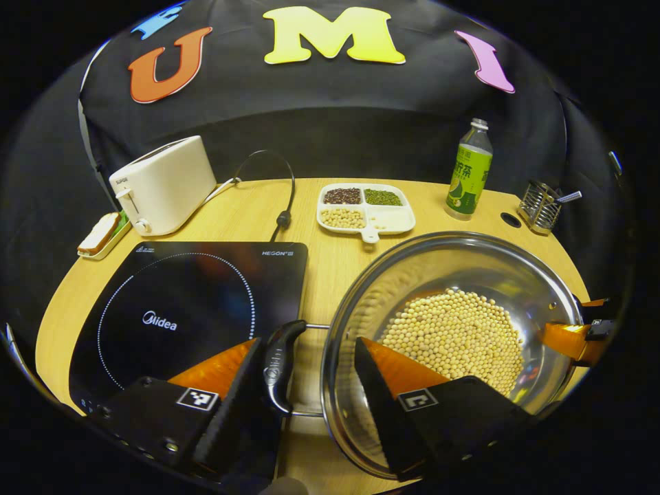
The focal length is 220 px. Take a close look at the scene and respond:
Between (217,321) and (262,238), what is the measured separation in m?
0.179

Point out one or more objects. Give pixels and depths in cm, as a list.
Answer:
- cooktop [186,317]: 15.8 cm

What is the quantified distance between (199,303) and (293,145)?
46.6 cm

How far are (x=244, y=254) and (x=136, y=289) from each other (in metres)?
0.144

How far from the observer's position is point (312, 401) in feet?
0.473

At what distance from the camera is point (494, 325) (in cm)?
17.1

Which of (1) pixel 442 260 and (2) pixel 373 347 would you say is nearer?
(2) pixel 373 347

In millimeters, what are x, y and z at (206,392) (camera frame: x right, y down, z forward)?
(-52, 71, 64)

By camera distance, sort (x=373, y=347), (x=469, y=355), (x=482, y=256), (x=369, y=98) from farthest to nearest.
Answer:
1. (x=369, y=98)
2. (x=482, y=256)
3. (x=469, y=355)
4. (x=373, y=347)

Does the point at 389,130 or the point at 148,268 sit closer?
the point at 148,268

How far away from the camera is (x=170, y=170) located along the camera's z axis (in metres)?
0.285

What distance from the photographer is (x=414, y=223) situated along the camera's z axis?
1.030 feet

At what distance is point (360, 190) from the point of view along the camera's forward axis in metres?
0.404

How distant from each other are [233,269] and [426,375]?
19.8 cm

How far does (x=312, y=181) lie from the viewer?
0.474 meters

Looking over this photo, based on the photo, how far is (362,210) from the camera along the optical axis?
351mm

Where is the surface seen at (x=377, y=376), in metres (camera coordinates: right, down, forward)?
(0.025, 0.073, 0.091)

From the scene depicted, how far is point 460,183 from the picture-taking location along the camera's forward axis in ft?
1.024
